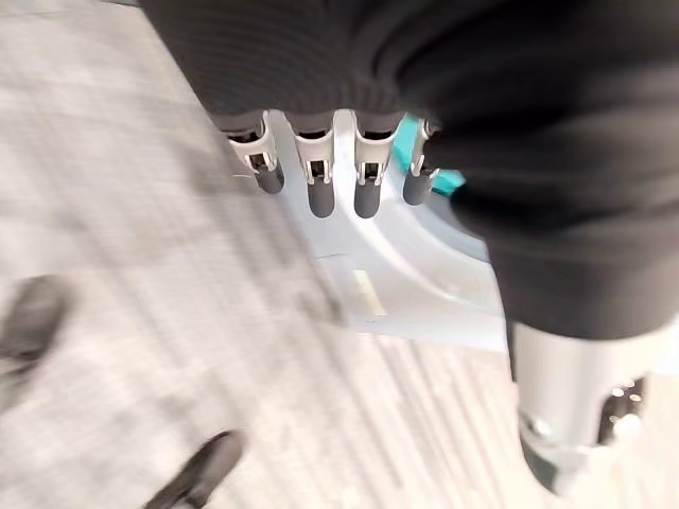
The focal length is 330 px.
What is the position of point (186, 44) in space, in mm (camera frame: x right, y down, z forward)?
(-30, -43, 62)

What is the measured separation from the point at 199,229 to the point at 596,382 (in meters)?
0.498

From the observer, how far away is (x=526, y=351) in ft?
0.263

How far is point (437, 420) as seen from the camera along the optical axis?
0.818 m

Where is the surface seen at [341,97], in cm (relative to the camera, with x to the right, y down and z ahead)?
(-0.1, -3.6, 6.8)

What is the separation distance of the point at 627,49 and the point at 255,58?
0.187ft

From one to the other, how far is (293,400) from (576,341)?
56.8 centimetres

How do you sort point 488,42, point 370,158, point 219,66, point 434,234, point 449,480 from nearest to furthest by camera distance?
point 488,42
point 219,66
point 370,158
point 434,234
point 449,480

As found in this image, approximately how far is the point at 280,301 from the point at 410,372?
376 millimetres

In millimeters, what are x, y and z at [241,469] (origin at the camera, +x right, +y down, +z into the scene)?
(-167, 306, 520)

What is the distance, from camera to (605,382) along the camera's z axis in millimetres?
72

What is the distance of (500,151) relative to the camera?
52 mm

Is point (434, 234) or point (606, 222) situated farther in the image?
point (434, 234)

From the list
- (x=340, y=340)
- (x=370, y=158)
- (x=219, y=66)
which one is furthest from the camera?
(x=340, y=340)

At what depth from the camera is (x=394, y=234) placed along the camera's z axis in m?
0.372

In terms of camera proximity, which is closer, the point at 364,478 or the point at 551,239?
the point at 551,239

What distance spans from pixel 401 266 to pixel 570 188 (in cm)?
33.2

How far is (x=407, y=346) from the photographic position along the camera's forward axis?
71.5 centimetres

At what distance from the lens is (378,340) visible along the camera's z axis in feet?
2.284

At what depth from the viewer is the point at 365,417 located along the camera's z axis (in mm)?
686

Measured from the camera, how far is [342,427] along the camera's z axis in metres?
0.644

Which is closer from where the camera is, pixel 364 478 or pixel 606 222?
pixel 606 222

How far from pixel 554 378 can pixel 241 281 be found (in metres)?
0.493
